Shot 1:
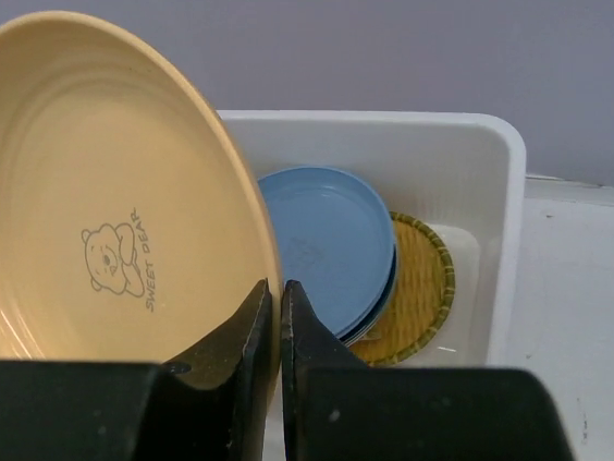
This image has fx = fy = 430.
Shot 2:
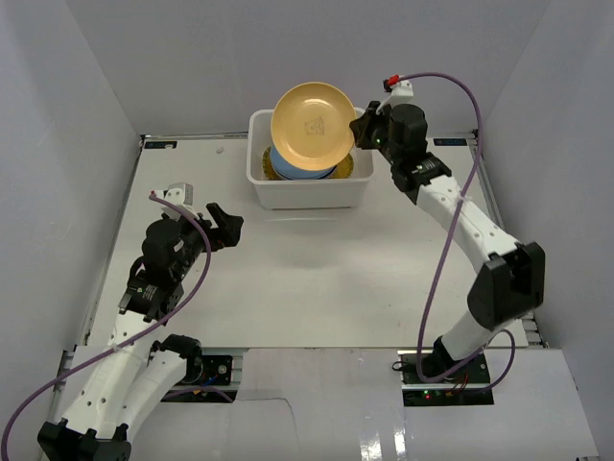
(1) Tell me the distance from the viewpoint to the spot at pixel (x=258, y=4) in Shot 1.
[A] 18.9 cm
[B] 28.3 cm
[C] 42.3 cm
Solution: C
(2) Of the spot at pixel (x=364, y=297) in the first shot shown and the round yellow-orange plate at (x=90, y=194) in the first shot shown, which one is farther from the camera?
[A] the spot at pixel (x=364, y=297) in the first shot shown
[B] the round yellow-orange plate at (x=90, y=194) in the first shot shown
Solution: A
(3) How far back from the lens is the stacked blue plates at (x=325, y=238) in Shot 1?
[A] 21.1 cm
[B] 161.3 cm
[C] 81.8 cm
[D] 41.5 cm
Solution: D
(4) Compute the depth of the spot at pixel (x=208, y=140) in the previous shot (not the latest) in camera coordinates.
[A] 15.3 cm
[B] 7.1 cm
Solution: A
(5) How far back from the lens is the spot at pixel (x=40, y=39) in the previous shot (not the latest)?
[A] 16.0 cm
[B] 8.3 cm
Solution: A
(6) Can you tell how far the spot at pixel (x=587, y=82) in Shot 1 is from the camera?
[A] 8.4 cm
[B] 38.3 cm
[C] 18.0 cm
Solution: B
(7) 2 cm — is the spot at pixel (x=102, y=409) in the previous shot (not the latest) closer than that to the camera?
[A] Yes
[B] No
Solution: B
